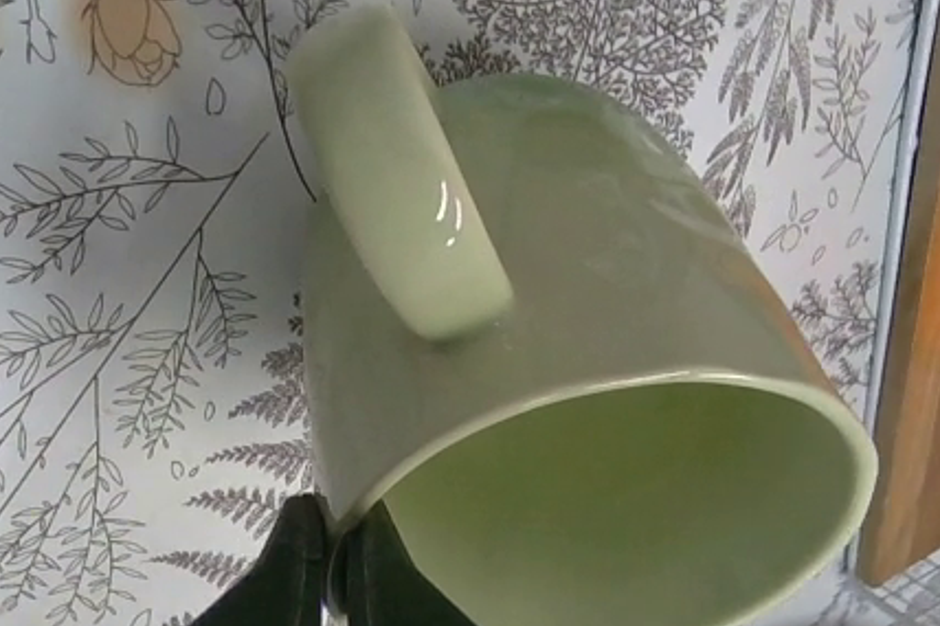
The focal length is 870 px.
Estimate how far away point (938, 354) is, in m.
0.30
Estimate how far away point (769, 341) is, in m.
0.12
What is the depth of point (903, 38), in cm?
24.5
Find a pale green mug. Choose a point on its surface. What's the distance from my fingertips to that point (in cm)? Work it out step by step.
Where the fingertips would meet: pixel (339, 507), depth ≈ 14.9 cm
Pale green mug: pixel (613, 453), depth ≈ 17.7 cm
Ahead = object depth - fingertip depth = 17.7 - 14.9 = 2.8 cm
Right of the fingertips ≈ 5.6 cm
Down from the fingertips ≈ -0.7 cm
Total distance = √(ahead² + right² + down²) = √(2.8² + 5.6² + (-0.7)²) = 6.3 cm
